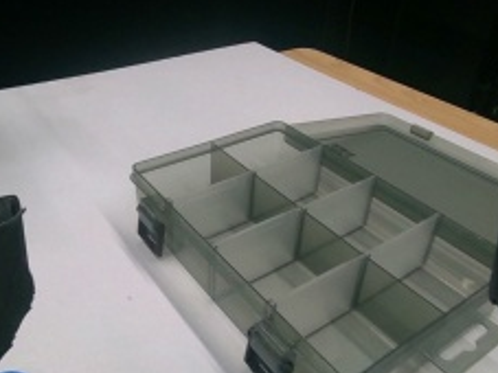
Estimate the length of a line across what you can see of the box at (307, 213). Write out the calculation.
Actual size ≈ 21.4 cm
Edge pixels: (207, 142), (494, 345)
Size in pixels = √((494 - 207)² + (345 - 142)²) = 352 px
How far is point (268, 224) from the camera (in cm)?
27.1
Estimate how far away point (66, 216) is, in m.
0.341
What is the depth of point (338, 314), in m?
0.261
